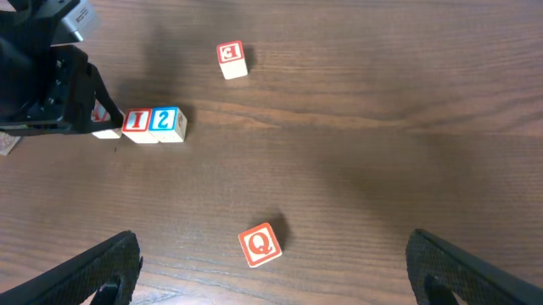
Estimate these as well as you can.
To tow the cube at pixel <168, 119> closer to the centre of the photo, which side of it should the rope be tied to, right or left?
right
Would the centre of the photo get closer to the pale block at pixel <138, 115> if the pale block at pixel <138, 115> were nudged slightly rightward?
yes
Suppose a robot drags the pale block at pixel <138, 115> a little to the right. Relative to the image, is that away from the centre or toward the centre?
toward the centre
